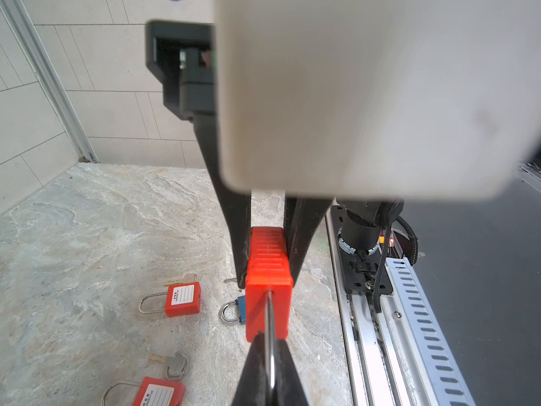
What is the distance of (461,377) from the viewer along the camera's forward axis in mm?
265

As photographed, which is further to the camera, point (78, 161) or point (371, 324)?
point (78, 161)

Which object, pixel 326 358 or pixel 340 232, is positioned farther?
pixel 340 232

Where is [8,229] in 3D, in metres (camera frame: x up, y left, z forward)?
(-0.051, 0.548, 0.455)

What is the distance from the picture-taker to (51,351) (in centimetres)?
28.0

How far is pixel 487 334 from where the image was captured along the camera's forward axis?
0.305 m

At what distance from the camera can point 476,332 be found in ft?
1.005

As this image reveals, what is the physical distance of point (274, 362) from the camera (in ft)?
0.239

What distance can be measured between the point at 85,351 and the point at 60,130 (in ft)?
2.093

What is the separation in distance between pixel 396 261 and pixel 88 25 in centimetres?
82.7

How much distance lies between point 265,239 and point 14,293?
1.563ft

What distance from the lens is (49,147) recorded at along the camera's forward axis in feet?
2.032

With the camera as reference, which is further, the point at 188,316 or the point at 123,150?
the point at 123,150

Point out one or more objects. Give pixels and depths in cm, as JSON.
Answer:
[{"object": "padlock", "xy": [268, 267], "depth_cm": 10.5}]

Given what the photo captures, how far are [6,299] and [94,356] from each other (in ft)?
0.655

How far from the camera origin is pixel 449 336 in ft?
0.989

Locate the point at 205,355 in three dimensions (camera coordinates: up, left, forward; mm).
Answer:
(-184, 84, 281)

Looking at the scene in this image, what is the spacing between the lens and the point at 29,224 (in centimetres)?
46.7
